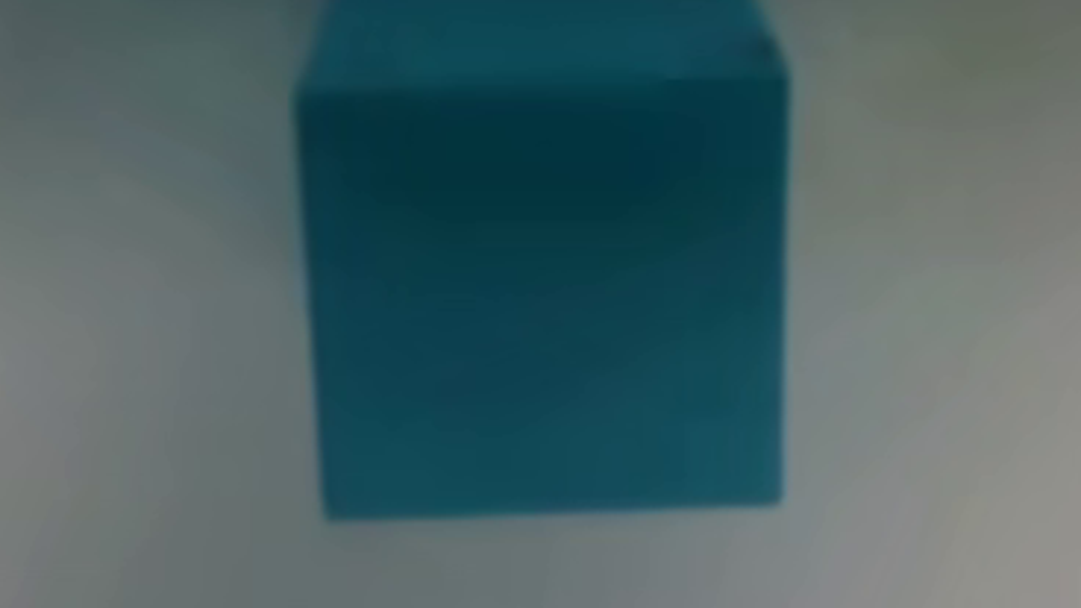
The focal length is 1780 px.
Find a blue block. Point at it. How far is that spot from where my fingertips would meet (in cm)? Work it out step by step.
Where the fingertips would meet: pixel (540, 478), depth ≈ 12.4 cm
Blue block: pixel (544, 133), depth ≈ 14.5 cm
Ahead = object depth - fingertip depth = 14.5 - 12.4 = 2.1 cm
Right of the fingertips ≈ 0.1 cm
Down from the fingertips ≈ -2.3 cm
Straight-line distance = √(ahead² + right² + down²) = √(2.1² + 0.1² + (-2.3)²) = 3.1 cm
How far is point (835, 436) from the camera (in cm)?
19.9
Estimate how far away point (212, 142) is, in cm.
19.0
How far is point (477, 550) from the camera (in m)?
0.206
